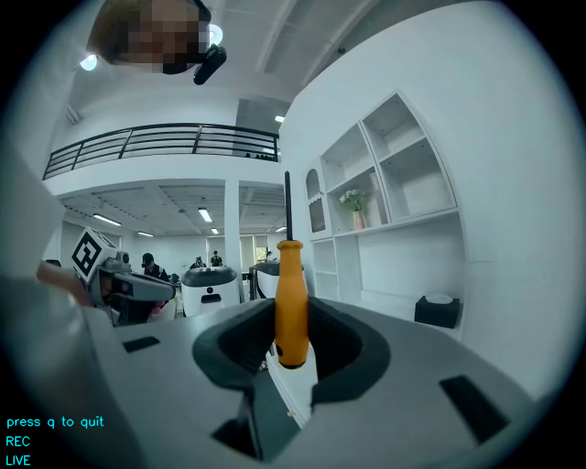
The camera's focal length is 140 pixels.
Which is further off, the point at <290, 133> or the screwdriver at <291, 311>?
the point at <290, 133>
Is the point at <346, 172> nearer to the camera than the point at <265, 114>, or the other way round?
the point at <346, 172>
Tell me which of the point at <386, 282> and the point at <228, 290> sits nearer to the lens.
the point at <386, 282>
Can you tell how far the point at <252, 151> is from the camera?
roughly 7.4 feet
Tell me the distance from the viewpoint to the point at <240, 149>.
roughly 7.1 feet
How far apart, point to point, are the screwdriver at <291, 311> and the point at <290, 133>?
roughly 8.2 feet
